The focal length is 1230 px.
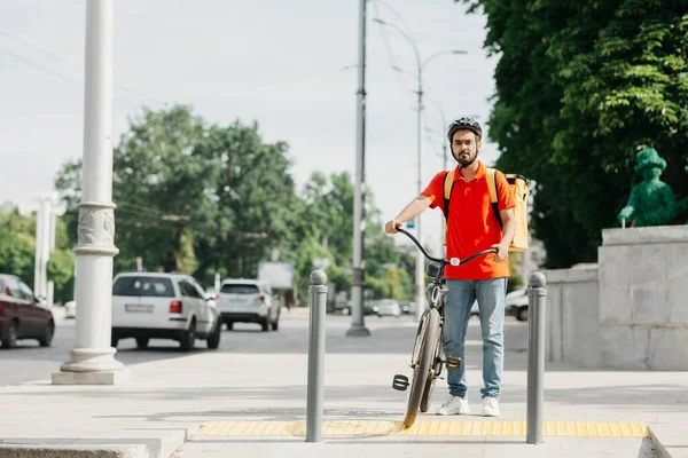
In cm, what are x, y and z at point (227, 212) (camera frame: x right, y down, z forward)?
(-754, -108, 7938)

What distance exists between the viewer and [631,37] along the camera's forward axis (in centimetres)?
2228

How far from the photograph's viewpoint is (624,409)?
9203 millimetres

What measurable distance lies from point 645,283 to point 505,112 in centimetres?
1204

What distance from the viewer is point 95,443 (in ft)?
21.1

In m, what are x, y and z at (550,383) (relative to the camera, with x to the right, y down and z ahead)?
(2.09, 1.55, 12.36)

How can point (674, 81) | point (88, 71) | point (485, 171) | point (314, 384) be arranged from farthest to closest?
1. point (674, 81)
2. point (88, 71)
3. point (485, 171)
4. point (314, 384)

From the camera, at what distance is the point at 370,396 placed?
10.5 metres

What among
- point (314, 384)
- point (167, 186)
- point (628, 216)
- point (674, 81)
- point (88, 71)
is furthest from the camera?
point (167, 186)

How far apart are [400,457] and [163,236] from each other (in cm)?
7402

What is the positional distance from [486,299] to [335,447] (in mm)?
1869

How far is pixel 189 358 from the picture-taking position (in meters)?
18.7

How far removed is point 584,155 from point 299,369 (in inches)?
410

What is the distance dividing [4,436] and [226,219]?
237 ft

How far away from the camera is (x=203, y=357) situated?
62.7 feet

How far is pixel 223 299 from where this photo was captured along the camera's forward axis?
1442 inches

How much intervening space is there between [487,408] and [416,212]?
146 centimetres

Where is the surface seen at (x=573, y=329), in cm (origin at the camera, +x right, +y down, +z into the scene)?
(319, 139, 1700)

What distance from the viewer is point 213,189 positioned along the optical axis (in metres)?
79.8

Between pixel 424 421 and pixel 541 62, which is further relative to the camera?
pixel 541 62

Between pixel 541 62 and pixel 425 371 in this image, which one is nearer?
pixel 425 371

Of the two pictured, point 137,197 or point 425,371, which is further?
point 137,197

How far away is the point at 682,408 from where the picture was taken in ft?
30.4
